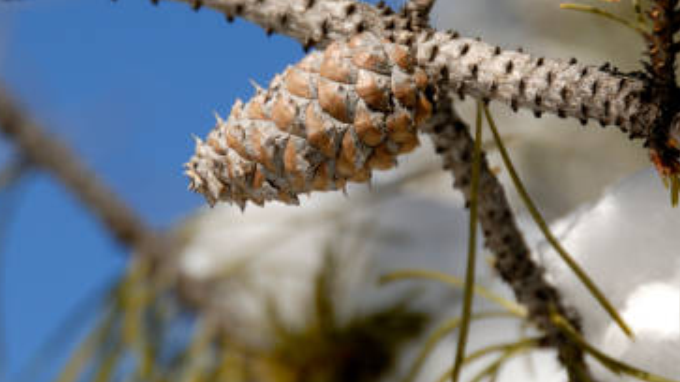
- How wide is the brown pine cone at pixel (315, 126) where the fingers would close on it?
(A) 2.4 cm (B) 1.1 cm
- (A)
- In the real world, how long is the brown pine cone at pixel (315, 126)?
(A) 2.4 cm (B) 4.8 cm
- (B)
